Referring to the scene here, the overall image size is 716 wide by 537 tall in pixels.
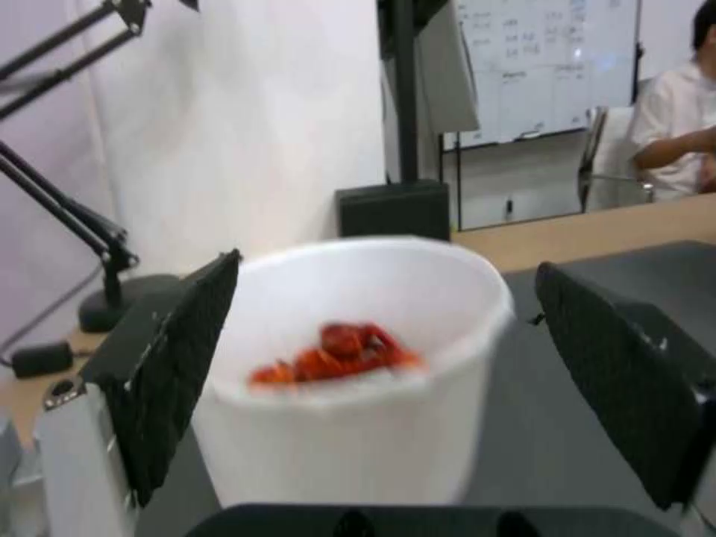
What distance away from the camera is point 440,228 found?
0.67 meters

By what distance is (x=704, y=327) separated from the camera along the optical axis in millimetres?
378

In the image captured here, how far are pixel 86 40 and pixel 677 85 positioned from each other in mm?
2283

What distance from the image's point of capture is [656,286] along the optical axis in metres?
0.47

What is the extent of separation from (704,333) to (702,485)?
41.7 cm

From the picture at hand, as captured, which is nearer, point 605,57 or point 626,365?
point 626,365

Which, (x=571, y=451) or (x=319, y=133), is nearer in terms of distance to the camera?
(x=571, y=451)

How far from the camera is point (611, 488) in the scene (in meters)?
0.23

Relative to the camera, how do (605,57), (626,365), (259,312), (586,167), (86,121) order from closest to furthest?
1. (626,365)
2. (259,312)
3. (86,121)
4. (586,167)
5. (605,57)

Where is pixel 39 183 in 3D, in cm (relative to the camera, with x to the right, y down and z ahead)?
(-45.6, -9.3, 51.6)

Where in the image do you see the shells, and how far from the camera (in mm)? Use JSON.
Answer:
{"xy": [336, 359], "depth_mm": 349}

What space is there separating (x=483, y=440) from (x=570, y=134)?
3143 mm

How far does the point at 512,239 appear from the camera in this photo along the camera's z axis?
2.359ft

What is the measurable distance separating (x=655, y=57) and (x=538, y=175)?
1.09 metres

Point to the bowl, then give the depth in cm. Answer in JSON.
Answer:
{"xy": [350, 439], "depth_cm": 18.7}

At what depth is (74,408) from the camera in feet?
0.21

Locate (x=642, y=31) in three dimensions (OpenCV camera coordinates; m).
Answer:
(2.206, -1.377, 2.766)

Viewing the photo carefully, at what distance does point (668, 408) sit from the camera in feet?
0.24

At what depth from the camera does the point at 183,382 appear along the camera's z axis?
0.09 meters
